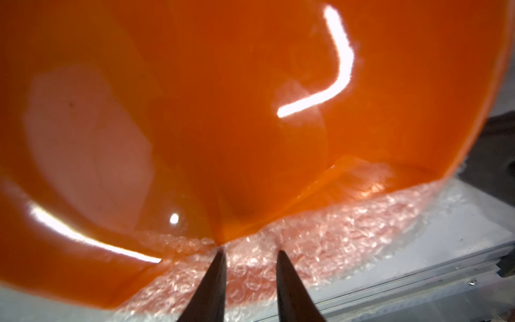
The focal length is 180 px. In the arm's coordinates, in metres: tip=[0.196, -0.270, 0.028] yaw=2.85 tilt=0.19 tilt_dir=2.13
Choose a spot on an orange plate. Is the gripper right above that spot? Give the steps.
Orange plate: at (195, 111)
Spot straight below the gripper: (251, 234)
Error right in the image ≈ -0.018 m
Error up in the image ≈ 0.075 m
Image right, in the arm's axes = (cos(yaw), sin(yaw)) = (cos(2.85), sin(2.85)) = (-0.958, 0.287)
Image up, in the arm's axes = (-sin(yaw), cos(yaw)) = (-0.287, -0.958)
Move = error right * image right + error up * image up = -0.018 * (-0.958, 0.287) + 0.075 * (-0.287, -0.958) = (-0.004, -0.077) m
Target = tip + move = (0.196, -0.270) + (-0.004, -0.077) = (0.192, -0.347) m
Length of the move = sqrt((-0.004)^2 + (-0.077)^2) = 0.077 m
Lined up (within 0.02 m)? 0.077 >= 0.02, so no
